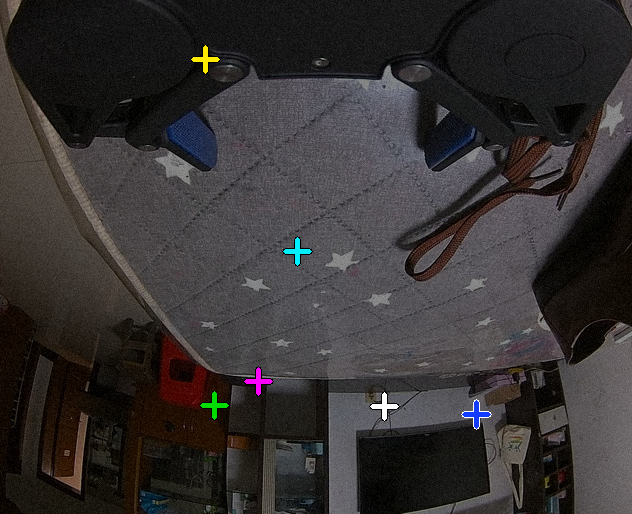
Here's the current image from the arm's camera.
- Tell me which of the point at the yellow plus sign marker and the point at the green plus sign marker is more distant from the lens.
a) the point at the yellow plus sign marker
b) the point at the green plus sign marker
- b) the point at the green plus sign marker
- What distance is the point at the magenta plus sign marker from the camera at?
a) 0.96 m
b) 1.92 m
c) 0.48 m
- b) 1.92 m
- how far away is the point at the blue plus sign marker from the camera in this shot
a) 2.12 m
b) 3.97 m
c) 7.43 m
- a) 2.12 m
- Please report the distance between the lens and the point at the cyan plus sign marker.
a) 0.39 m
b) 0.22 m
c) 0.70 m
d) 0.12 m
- b) 0.22 m
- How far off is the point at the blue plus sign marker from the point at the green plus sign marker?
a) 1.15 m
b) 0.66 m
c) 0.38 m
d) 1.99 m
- d) 1.99 m
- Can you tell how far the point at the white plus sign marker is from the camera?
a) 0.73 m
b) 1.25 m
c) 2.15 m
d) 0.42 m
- c) 2.15 m
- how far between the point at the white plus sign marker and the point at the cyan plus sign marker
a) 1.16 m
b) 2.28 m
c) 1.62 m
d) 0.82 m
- b) 2.28 m
